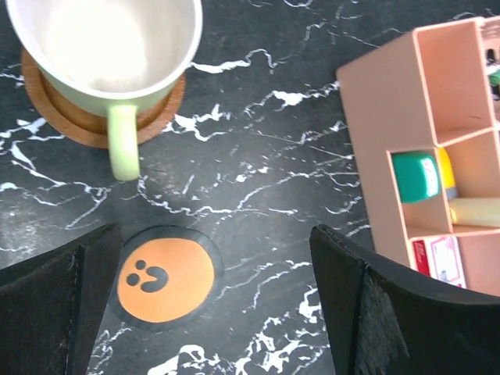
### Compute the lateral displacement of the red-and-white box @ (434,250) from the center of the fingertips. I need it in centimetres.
Right by 19.1 cm.

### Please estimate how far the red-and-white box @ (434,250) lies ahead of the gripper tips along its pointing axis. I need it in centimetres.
6.9 cm.

